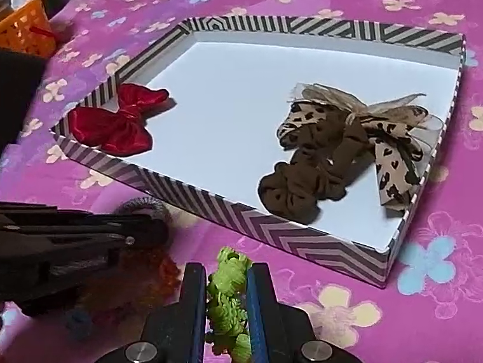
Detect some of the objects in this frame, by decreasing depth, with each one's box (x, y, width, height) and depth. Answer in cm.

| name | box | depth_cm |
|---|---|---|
| striped white box | [53, 15, 412, 272] | 38.7 |
| dark red scrunchie | [68, 83, 101, 74] | 35.5 |
| brown scrunchie | [258, 105, 88, 119] | 23.3 |

